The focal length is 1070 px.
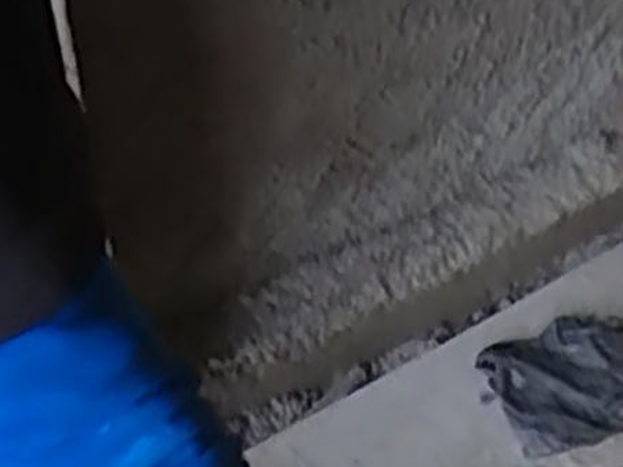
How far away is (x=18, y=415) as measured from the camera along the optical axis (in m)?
0.25

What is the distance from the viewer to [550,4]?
1.72 meters

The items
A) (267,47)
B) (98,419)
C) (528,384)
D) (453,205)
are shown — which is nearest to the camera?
(98,419)

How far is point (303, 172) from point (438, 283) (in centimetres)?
34.0

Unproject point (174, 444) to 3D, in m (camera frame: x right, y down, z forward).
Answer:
(-0.034, 0.052, 0.264)

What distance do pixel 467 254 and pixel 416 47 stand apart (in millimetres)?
405

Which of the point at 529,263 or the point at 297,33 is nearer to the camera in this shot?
the point at 297,33

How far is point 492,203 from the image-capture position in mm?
1852

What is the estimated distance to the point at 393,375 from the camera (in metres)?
1.72

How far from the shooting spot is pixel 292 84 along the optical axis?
1.48 meters

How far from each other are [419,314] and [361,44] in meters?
0.48

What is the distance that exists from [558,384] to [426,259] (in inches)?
12.26

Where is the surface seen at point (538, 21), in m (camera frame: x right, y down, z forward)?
(0.367, -0.344, 1.715)

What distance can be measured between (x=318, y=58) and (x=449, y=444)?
1.965ft

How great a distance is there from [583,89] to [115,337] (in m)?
1.72

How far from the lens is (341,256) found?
170.9 centimetres

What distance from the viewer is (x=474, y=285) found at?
182.0cm

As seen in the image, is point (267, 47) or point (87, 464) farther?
point (267, 47)

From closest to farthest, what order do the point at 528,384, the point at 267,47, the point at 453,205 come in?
the point at 267,47
the point at 528,384
the point at 453,205

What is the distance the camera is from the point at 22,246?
244mm

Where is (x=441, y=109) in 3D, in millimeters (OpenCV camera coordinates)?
(207, -197, 1689)

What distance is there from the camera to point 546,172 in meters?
1.90

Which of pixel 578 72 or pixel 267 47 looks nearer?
pixel 267 47
